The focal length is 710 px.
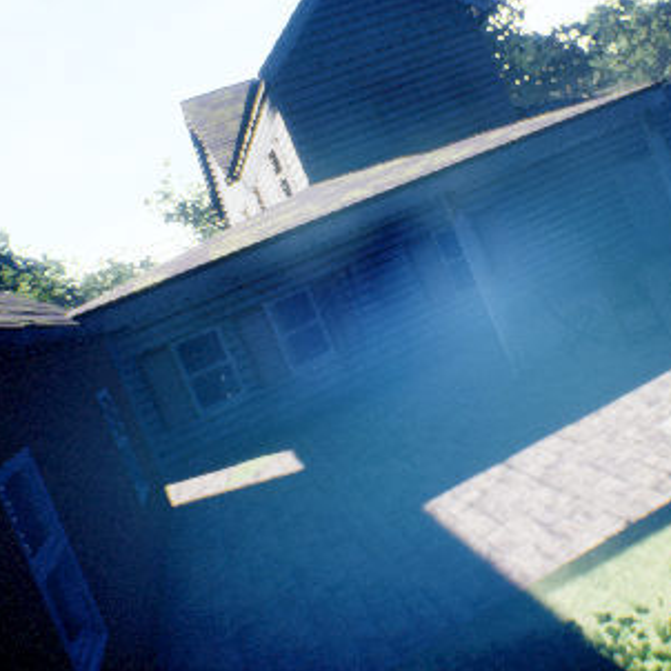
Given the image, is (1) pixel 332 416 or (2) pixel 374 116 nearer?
(1) pixel 332 416

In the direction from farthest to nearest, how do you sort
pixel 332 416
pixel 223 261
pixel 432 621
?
pixel 332 416
pixel 223 261
pixel 432 621

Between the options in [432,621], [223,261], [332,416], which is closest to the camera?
[432,621]

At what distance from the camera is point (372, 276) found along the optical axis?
50.6 feet

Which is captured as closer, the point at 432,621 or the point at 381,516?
the point at 432,621

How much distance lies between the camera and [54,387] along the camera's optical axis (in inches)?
297

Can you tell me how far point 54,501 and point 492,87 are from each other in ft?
44.2

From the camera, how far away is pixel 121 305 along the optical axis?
961 cm

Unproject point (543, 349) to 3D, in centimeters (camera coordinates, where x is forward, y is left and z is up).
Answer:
(1218, -361, -21)

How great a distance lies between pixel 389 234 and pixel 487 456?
791 cm

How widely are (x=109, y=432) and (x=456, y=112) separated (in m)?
10.4

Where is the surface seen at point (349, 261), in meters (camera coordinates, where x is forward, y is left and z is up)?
(15.33, -0.34, 1.67)

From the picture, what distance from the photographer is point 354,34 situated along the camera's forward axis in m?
15.2

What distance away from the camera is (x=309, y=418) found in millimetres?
15081

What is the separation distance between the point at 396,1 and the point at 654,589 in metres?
14.0

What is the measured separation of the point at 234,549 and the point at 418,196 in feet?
17.7

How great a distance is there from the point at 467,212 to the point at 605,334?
5.40 m

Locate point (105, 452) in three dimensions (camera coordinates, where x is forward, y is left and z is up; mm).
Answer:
(8850, 2681, -1313)

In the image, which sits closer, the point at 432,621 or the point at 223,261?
the point at 432,621

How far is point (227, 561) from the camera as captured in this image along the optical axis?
9034 millimetres

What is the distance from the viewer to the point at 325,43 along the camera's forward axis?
15081 millimetres

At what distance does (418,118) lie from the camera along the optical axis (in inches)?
611

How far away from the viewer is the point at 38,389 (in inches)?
271
